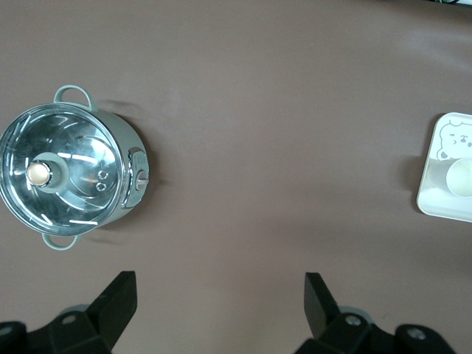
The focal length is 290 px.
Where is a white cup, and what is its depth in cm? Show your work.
Position in the image: (450, 175)
Opposite edges: (449, 159), (449, 191)
Span in pixels = 191 - 159 = 32 px
Physical span ≈ 6.3 cm
Depth = focal length · physical span / span in pixels = 290 · 6.3 / 32 = 57.1 cm
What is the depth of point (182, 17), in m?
0.604
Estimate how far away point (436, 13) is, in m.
0.581
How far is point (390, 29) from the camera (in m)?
0.588
